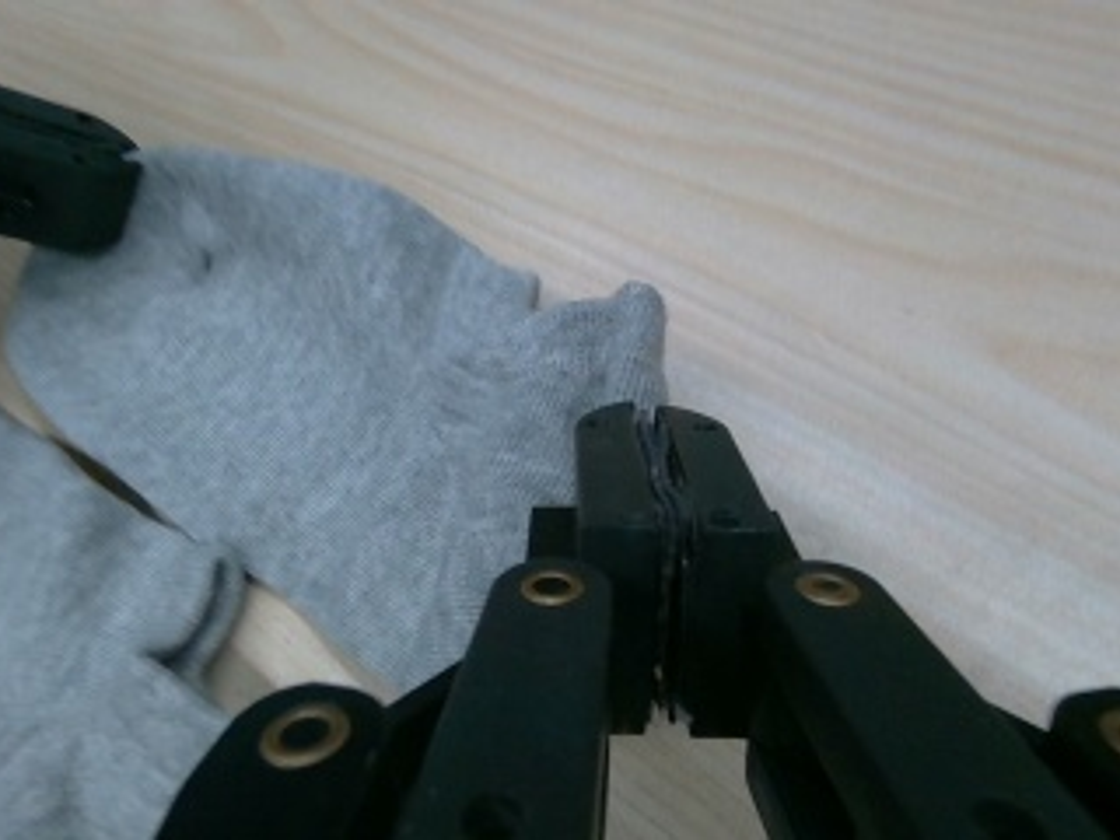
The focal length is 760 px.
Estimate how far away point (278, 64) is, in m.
0.21
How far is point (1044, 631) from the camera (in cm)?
11.6
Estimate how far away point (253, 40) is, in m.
0.22
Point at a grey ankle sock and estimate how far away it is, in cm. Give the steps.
Location: (295, 358)
Opposite edges: (192, 535), (428, 217)
Span in pixels = √((428 − 192)² + (535 − 217)²) = 396 px
Real span ≈ 7.3 cm
Distance = focal length × real span / span in pixels = 760 × 7.3 / 396 = 14.0 cm
